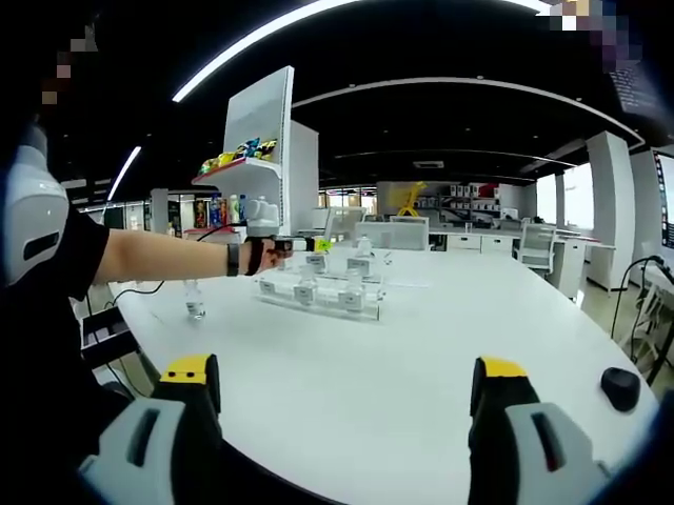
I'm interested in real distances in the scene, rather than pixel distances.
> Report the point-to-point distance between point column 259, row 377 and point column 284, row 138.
138 cm
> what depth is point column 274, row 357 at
31 cm
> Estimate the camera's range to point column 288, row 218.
137 cm
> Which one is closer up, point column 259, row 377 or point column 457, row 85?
point column 259, row 377
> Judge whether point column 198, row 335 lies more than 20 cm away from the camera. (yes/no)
yes
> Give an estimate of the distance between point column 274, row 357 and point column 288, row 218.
116 cm
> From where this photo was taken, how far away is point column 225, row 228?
107 cm
